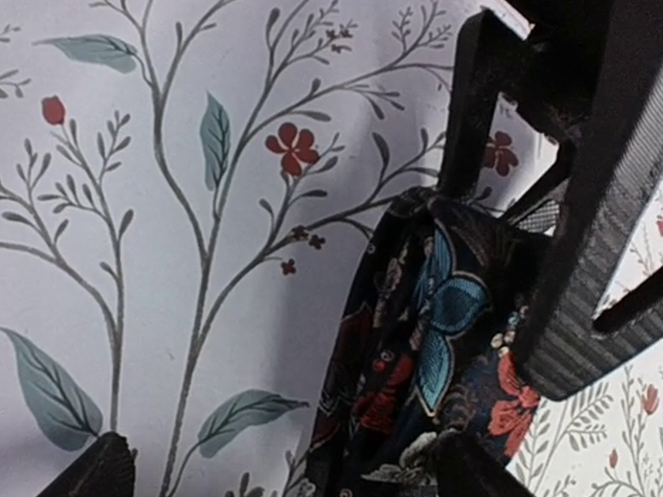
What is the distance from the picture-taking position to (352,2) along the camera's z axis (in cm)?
16.1

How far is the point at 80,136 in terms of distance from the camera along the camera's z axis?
11.2 cm

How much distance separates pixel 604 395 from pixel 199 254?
144mm

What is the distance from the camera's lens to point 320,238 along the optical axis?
0.128m

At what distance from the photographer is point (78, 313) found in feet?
0.331

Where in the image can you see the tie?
(410, 380)

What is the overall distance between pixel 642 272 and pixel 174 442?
185 mm

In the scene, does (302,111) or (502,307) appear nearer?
(502,307)

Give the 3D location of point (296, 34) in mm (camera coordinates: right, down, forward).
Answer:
(-10, -70, 147)

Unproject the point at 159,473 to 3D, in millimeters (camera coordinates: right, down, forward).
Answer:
(-38, 52, 97)

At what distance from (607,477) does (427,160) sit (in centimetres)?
12.9

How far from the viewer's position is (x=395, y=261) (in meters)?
0.106

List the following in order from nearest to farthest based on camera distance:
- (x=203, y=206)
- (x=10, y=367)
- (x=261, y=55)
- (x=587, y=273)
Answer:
1. (x=587, y=273)
2. (x=10, y=367)
3. (x=203, y=206)
4. (x=261, y=55)

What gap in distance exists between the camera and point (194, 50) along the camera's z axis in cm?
13.2

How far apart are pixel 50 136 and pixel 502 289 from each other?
11.6 centimetres

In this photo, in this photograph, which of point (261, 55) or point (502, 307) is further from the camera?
point (261, 55)

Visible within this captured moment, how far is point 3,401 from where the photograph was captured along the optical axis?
0.290ft

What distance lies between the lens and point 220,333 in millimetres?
112
